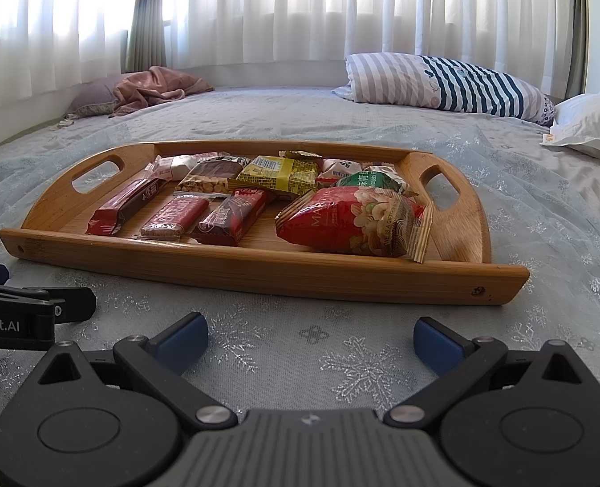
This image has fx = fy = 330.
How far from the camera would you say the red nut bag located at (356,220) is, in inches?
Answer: Approximately 7.0 inches.
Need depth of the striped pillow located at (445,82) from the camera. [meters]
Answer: Approximately 1.038 meters.
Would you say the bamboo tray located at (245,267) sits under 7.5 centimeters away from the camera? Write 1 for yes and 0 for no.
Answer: 0
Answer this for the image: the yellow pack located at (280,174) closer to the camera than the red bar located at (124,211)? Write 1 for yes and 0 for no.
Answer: 0
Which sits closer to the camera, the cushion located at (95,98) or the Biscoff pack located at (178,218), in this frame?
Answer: The Biscoff pack.
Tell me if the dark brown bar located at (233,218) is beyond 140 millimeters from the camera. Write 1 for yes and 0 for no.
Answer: 1
